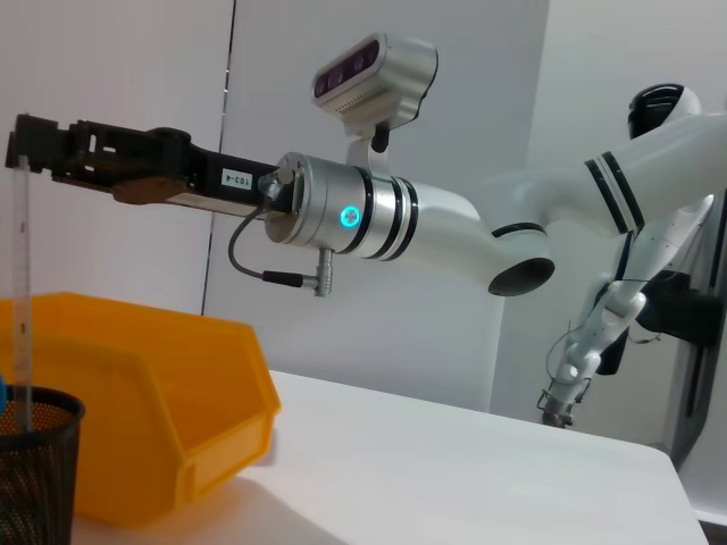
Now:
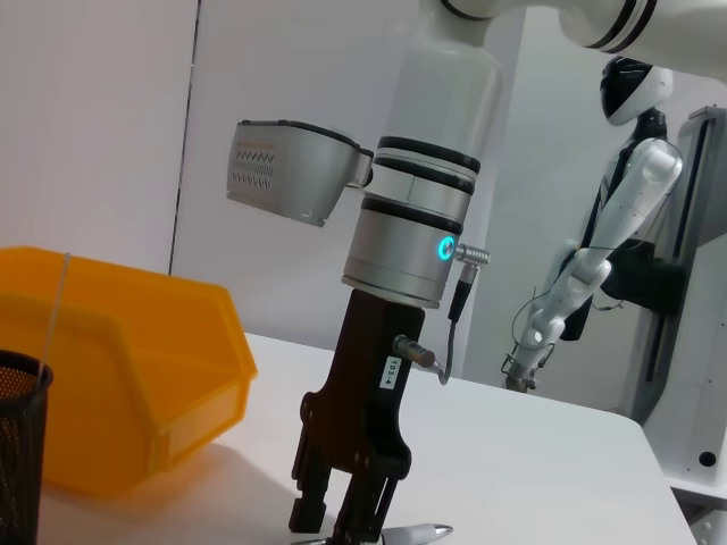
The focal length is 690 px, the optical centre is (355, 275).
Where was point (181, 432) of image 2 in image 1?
[205, 464]
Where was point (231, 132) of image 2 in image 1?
hidden
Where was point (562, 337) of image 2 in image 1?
[599, 372]
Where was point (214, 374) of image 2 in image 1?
[239, 409]
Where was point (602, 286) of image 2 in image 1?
[638, 319]
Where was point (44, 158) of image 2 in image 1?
[82, 207]
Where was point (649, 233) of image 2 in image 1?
[683, 264]
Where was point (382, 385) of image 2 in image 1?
moved
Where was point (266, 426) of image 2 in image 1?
[291, 460]
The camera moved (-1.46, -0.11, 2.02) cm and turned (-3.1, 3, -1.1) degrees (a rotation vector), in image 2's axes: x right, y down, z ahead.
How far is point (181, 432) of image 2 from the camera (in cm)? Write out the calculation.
Match in image 1: (205, 464)
Lens distortion: small
Without the rotation = (205, 464) rotated by (3.1, -3, 1.1) degrees = (166, 423)
Parallax in x = 166 − 181 = -15 px
Pixels from centre = 166 − 355 = -189 px
Depth = (focal length × move right − pixels from centre × move ahead) ÷ parallax = (690 × (-1.46) − (-189) × 2.02) ÷ (-15) = (-1007.4 − (-381.78)) ÷ (-15) = -625.62 ÷ (-15) = 41.7 cm
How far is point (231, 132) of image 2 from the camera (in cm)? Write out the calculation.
Match in image 1: hidden, so can't triangulate
Estimated depth ≈ 87.8 cm
